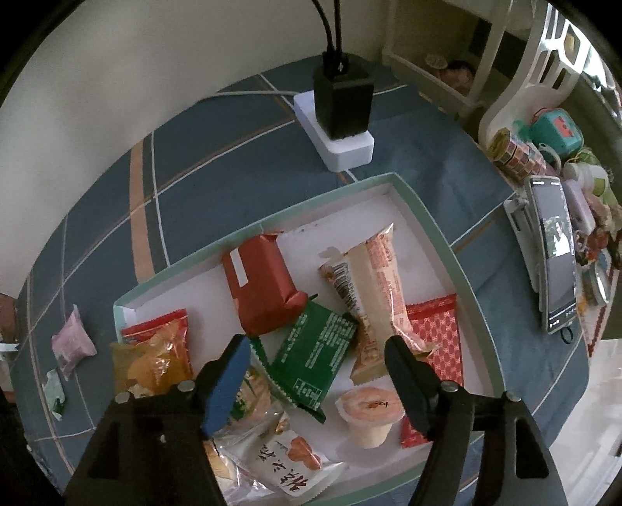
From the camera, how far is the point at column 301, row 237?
20.4 centimeters
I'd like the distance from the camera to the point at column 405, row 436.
15.2 centimeters
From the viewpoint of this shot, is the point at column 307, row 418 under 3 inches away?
No
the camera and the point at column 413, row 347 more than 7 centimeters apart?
Yes
